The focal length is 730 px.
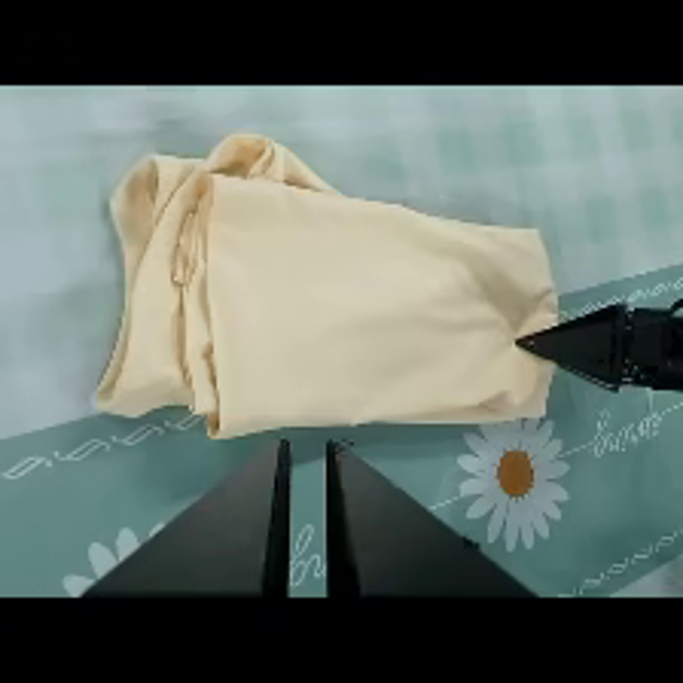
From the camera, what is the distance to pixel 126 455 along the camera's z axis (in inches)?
17.77

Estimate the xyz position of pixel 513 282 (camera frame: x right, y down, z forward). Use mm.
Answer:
(153, -56, 572)

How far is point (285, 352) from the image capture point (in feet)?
1.55

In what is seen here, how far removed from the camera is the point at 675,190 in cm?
73.7

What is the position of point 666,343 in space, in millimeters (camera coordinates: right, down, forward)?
(228, -7, 479)

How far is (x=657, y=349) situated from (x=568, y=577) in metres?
0.23

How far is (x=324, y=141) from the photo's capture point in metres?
0.54

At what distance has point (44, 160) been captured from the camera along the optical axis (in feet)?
1.46

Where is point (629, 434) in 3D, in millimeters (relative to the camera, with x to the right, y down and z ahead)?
(284, 74, 667)

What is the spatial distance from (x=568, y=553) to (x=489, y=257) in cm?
26.1

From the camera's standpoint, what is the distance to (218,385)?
447 mm

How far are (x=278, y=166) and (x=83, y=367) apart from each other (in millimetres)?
188

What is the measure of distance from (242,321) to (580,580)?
0.38 m

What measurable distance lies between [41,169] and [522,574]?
0.47m

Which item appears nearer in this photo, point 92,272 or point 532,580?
point 92,272

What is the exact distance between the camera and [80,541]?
43.2cm

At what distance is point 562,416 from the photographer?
0.63 metres

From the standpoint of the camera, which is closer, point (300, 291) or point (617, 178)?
point (300, 291)

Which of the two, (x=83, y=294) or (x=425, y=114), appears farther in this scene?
(x=425, y=114)

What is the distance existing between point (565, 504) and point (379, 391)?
0.743 feet

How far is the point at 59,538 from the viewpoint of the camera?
427 mm
